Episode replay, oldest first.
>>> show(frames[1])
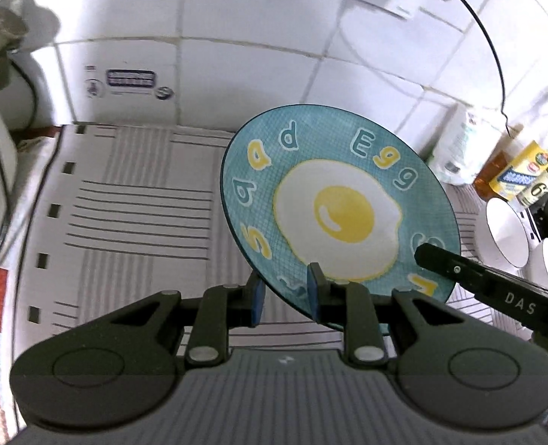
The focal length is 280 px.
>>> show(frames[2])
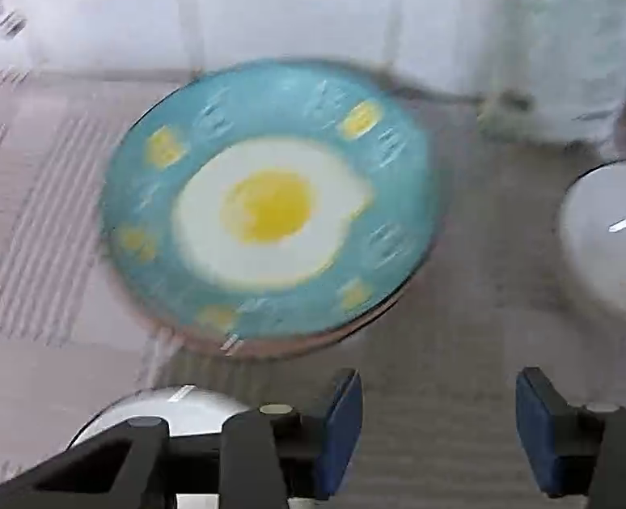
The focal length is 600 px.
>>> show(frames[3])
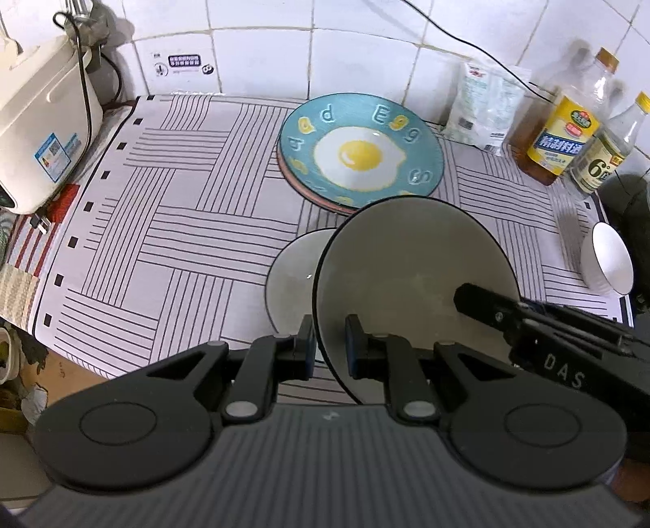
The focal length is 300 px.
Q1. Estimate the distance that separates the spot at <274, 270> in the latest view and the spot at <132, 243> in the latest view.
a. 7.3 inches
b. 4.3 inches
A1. a

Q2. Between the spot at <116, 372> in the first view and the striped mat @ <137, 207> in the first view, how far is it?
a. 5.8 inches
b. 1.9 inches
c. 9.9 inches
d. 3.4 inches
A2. c

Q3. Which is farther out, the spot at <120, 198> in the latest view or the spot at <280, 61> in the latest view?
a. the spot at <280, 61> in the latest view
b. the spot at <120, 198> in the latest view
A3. a

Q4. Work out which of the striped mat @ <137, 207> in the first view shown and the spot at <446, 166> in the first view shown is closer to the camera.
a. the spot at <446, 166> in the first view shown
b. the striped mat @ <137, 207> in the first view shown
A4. b

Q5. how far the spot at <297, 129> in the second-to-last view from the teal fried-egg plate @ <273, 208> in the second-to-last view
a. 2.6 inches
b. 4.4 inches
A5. a

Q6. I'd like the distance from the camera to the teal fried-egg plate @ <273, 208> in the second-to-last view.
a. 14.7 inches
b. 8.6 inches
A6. a

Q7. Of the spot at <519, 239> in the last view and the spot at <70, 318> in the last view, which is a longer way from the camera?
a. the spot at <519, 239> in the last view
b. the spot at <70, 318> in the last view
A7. a

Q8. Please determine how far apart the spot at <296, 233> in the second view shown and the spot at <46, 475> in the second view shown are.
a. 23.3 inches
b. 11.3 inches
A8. b

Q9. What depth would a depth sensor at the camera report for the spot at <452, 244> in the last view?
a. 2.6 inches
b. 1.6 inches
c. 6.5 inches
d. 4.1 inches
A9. c

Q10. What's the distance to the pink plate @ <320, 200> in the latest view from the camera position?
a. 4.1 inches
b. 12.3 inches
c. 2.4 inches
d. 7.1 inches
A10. b

